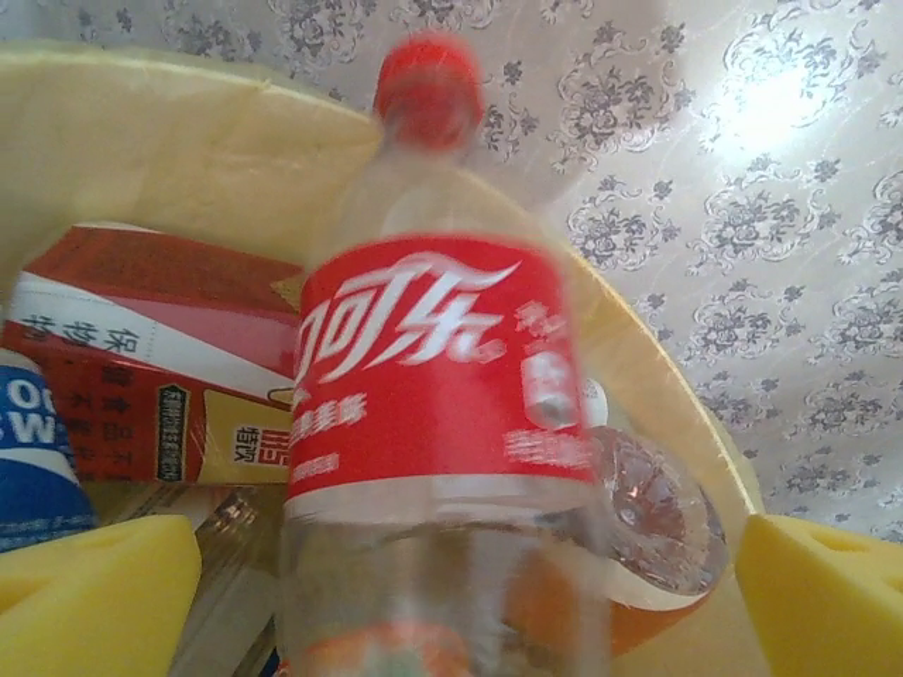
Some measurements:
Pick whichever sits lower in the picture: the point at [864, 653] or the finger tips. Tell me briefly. The point at [864, 653] is lower in the picture.
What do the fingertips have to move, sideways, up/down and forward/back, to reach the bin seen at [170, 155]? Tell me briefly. Roughly 3.5 inches left, 2.0 inches up and 4.0 inches forward.
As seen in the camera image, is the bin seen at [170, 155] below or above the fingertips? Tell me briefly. The bin seen at [170, 155] appears above the fingertips in the camera image.
